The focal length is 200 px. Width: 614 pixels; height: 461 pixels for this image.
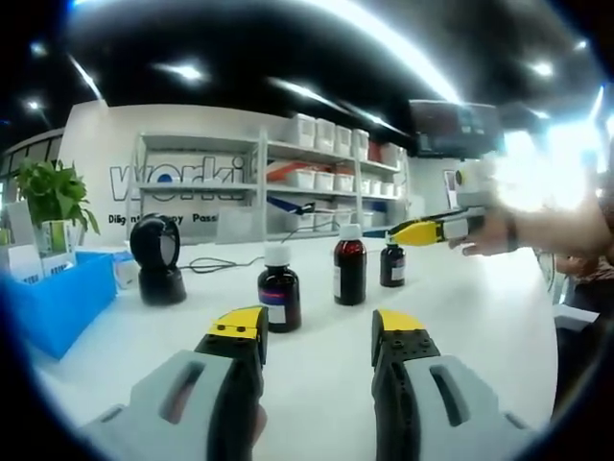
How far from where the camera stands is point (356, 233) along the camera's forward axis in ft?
0.94

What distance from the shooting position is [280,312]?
21.0 centimetres

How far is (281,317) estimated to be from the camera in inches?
8.29

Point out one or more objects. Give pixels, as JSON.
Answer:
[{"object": "black scanner", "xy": [159, 259]}, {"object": "blue bin", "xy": [58, 303]}, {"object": "white table", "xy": [318, 384]}, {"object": "potted plant", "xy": [53, 191]}]

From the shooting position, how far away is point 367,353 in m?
0.17

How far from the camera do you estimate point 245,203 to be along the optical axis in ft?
7.74
